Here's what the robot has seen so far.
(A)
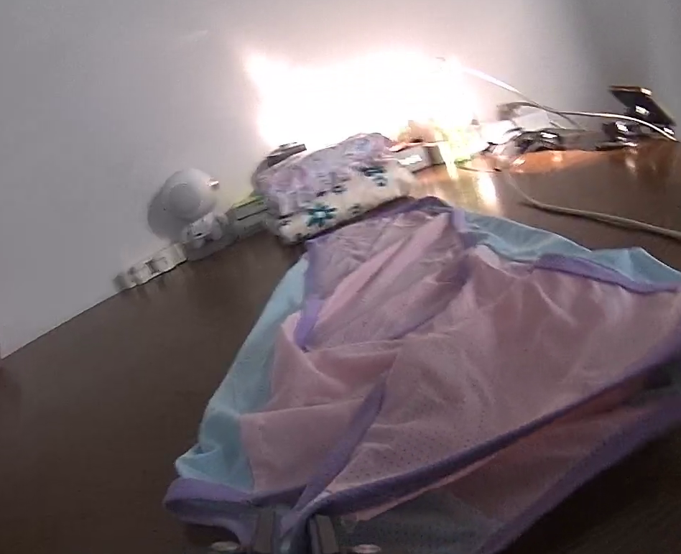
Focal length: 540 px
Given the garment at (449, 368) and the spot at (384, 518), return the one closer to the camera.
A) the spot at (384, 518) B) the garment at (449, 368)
A) the spot at (384, 518)
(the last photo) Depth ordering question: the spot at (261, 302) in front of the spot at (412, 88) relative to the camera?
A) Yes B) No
A) Yes
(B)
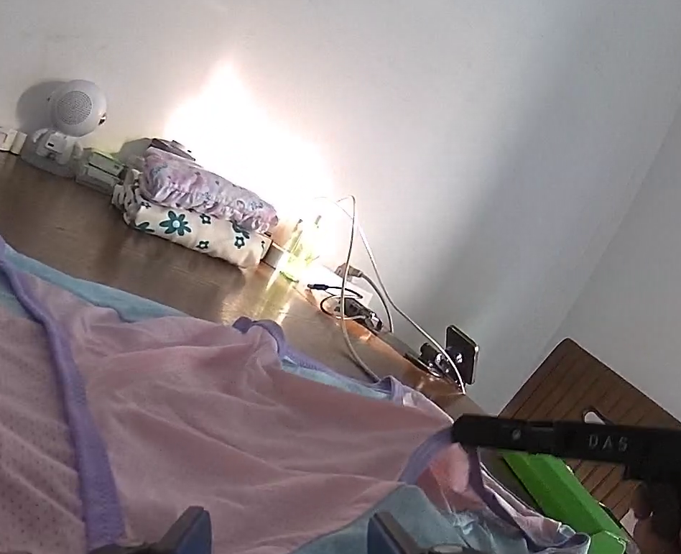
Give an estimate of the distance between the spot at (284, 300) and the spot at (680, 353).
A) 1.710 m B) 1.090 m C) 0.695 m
B) 1.090 m
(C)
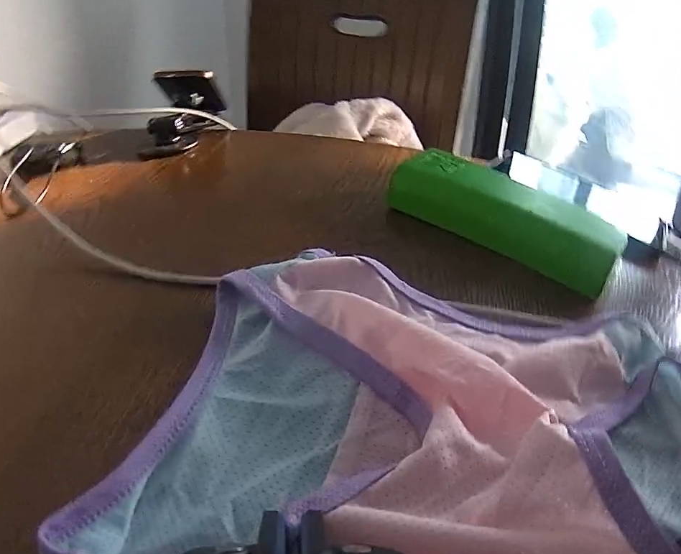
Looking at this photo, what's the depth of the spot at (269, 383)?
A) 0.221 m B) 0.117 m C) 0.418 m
A) 0.221 m
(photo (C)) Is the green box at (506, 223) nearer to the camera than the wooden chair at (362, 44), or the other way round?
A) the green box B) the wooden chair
A) the green box
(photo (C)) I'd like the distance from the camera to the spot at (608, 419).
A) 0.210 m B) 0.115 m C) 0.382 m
A) 0.210 m
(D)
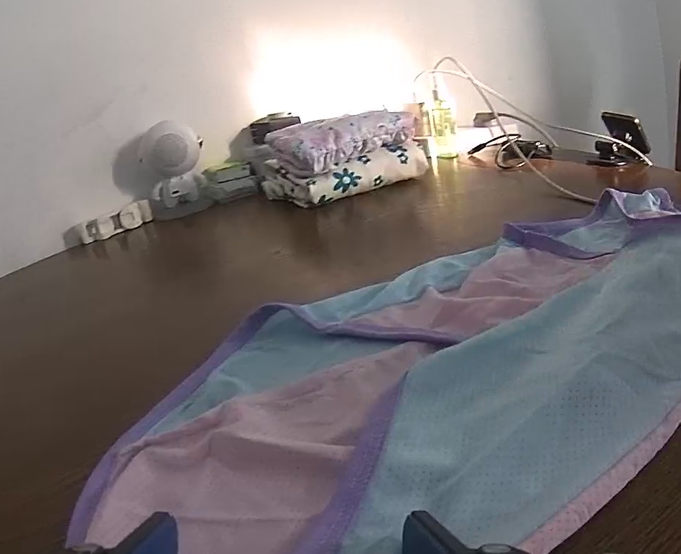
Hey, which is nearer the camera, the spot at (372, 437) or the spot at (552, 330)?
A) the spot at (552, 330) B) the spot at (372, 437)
B) the spot at (372, 437)
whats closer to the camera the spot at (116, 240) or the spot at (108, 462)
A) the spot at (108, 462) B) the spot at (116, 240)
A) the spot at (108, 462)
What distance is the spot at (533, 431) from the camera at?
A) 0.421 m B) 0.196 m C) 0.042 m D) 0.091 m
B) 0.196 m
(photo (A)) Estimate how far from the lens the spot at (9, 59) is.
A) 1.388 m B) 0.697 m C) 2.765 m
B) 0.697 m
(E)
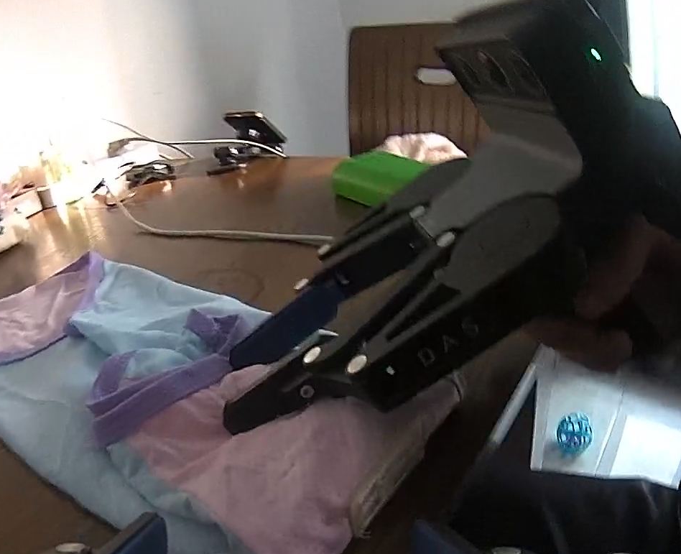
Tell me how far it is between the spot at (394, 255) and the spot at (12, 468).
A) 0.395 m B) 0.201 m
B) 0.201 m
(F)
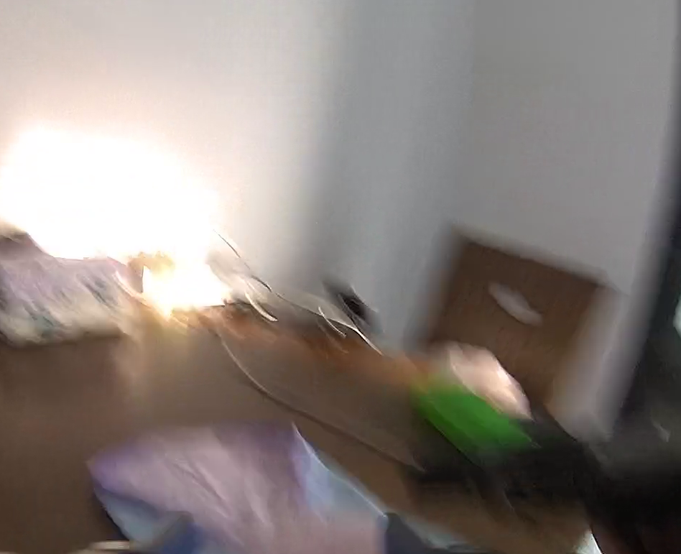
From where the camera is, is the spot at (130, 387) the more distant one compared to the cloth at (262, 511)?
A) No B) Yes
B) Yes
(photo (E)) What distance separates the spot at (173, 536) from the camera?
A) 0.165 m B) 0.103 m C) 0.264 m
A) 0.165 m
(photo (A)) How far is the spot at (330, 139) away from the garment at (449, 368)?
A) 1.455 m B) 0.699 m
B) 0.699 m
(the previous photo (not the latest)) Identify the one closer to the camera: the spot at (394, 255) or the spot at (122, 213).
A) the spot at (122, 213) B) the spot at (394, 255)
B) the spot at (394, 255)
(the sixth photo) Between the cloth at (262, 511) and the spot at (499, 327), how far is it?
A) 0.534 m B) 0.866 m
B) 0.866 m
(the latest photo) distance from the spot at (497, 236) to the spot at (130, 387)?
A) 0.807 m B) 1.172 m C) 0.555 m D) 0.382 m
B) 1.172 m
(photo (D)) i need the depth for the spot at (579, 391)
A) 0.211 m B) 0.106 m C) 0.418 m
A) 0.211 m
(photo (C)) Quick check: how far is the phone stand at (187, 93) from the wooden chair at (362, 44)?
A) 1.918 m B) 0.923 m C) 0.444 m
C) 0.444 m
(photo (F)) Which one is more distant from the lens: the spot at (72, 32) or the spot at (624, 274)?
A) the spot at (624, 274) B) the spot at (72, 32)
A) the spot at (624, 274)
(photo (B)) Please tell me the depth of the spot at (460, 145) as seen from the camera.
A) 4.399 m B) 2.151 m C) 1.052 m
C) 1.052 m
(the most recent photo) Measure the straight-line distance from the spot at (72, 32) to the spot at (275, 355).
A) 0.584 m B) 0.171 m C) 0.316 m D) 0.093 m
A) 0.584 m
